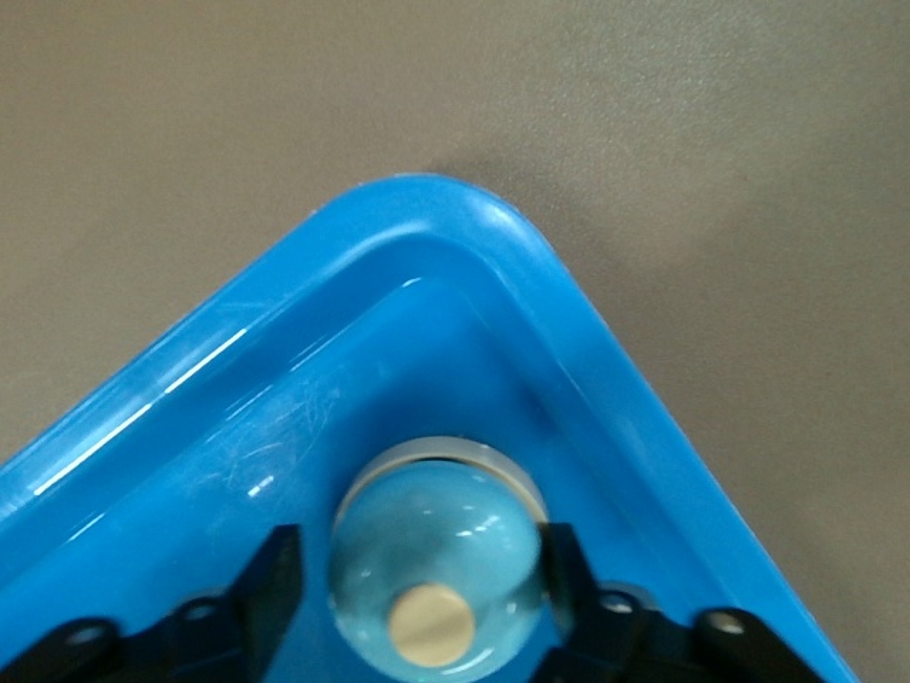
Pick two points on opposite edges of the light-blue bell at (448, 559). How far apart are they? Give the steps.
Physical size ≈ 5.3 cm
Edges: (330, 559), (539, 559)
Apparent size = 539 - 330 = 209 px
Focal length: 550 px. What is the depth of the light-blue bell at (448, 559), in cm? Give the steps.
Depth = focal length * physical size / apparent size = 550 * 5.3 / 209 = 13.9 cm
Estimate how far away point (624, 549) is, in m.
0.17
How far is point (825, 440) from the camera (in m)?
0.16
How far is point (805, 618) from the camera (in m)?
0.13
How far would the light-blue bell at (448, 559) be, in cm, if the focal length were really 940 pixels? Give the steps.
Depth = focal length * physical size / apparent size = 940 * 5.3 / 209 = 23.8 cm
